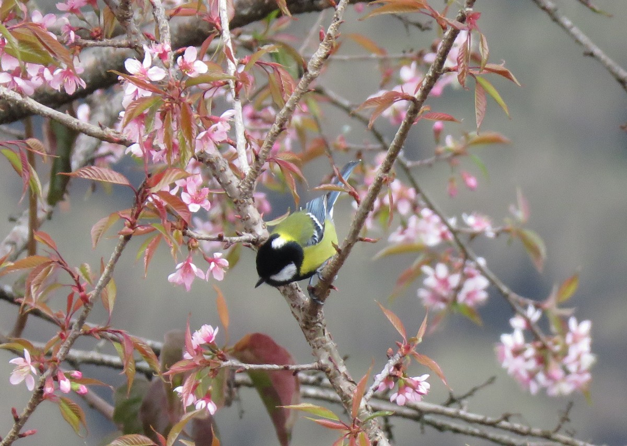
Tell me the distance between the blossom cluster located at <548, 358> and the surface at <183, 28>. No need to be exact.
37 centimeters
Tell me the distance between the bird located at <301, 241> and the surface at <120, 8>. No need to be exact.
24 centimeters
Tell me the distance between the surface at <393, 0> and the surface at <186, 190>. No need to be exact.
14 centimeters
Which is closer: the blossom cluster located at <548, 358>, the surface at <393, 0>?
the surface at <393, 0>
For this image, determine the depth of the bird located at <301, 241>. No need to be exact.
70 centimeters
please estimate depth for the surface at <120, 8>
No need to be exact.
51 centimeters
